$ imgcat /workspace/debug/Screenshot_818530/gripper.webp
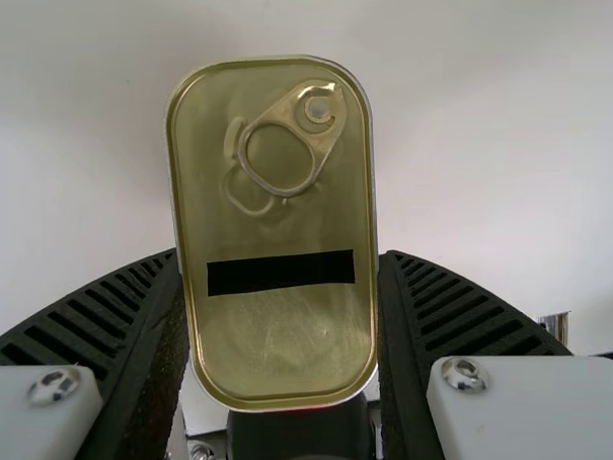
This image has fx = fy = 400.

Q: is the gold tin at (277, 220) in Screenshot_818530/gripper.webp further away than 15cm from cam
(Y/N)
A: N
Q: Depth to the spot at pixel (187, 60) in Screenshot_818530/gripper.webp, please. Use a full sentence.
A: Measured from the camera, the spot at pixel (187, 60) in Screenshot_818530/gripper.webp is 21.3cm away.
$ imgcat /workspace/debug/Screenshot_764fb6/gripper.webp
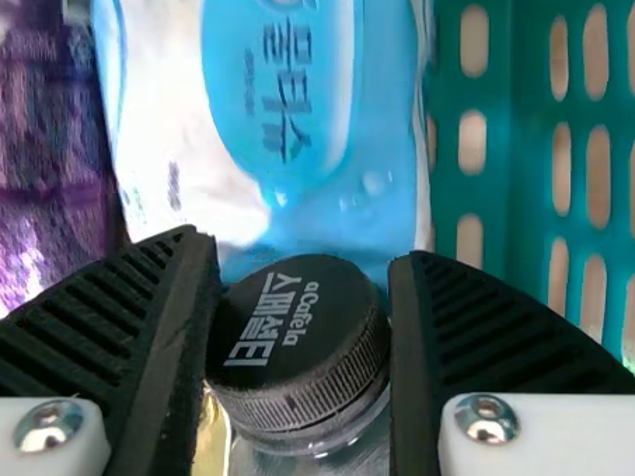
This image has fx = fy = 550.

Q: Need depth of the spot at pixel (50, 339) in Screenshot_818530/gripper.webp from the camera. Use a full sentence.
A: Measured from the camera, the spot at pixel (50, 339) in Screenshot_818530/gripper.webp is 8.3cm away.
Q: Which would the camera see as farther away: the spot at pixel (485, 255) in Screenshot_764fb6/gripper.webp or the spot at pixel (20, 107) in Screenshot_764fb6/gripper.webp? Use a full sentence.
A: Between the spot at pixel (20, 107) in Screenshot_764fb6/gripper.webp and the spot at pixel (485, 255) in Screenshot_764fb6/gripper.webp, the one that lies farther from the camera is the spot at pixel (485, 255) in Screenshot_764fb6/gripper.webp.
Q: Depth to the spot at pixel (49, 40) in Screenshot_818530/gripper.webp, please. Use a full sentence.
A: From where the picture was taken, the spot at pixel (49, 40) in Screenshot_818530/gripper.webp is about 20.2cm away.
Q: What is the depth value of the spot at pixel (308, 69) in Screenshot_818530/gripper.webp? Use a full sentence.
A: The camera sees the spot at pixel (308, 69) in Screenshot_818530/gripper.webp at a depth of 10.6cm.
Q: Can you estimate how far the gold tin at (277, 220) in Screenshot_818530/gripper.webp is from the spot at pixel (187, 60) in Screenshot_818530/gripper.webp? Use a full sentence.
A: The segment joining the spot at pixel (187, 60) in Screenshot_818530/gripper.webp and the gold tin at (277, 220) in Screenshot_818530/gripper.webp has a length of 14.6cm.
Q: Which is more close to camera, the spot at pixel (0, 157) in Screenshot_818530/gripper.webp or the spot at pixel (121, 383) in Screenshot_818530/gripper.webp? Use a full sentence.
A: In the comparison between the spot at pixel (0, 157) in Screenshot_818530/gripper.webp and the spot at pixel (121, 383) in Screenshot_818530/gripper.webp, the closer to the camera is the spot at pixel (121, 383) in Screenshot_818530/gripper.webp.
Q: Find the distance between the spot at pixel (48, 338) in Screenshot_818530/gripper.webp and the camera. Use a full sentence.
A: The estimated depth of the spot at pixel (48, 338) in Screenshot_818530/gripper.webp from the camera is 8.3cm.
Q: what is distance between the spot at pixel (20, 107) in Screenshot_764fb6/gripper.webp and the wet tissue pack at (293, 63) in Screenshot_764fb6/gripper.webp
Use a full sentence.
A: Measured in 3D, the distance from the spot at pixel (20, 107) in Screenshot_764fb6/gripper.webp to the wet tissue pack at (293, 63) in Screenshot_764fb6/gripper.webp is 7.3cm.
